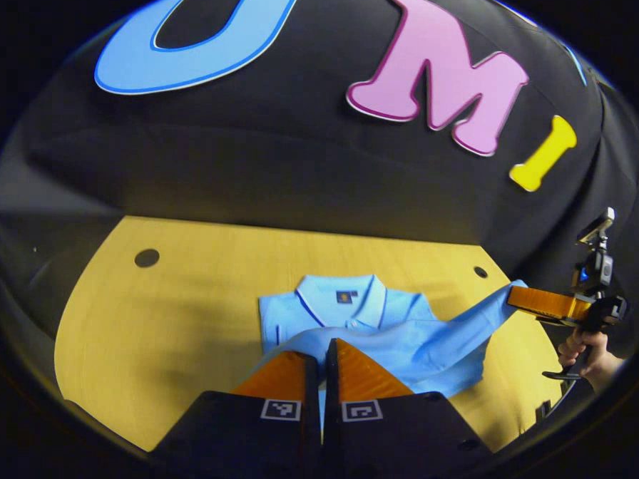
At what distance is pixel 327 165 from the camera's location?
367 millimetres

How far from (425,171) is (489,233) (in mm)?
409

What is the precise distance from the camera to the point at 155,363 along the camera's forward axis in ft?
0.696

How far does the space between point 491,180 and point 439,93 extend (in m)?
0.293

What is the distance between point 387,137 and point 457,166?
17.0 centimetres

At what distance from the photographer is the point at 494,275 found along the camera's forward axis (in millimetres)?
559

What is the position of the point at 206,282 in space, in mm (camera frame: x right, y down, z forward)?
(-202, 87, 364)

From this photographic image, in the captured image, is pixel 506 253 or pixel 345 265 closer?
pixel 345 265

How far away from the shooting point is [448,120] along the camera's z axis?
0.899ft

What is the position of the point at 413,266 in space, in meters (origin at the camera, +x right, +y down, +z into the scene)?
(0.226, 0.075, 0.514)

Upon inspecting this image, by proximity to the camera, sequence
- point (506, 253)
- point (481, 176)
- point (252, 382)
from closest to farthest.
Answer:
point (252, 382) < point (481, 176) < point (506, 253)

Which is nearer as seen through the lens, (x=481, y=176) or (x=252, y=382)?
(x=252, y=382)

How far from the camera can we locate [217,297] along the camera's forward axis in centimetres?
34.4

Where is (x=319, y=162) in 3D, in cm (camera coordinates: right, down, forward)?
(0.0, -14.5, 36.1)

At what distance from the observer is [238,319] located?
319 mm

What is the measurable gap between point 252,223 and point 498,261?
0.884 m

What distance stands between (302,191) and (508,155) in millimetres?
456

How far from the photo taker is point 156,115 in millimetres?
237

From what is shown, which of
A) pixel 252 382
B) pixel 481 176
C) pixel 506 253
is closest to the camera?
pixel 252 382

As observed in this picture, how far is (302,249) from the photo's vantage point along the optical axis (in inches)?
19.34

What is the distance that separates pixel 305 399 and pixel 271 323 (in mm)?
268

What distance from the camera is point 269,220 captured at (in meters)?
0.465
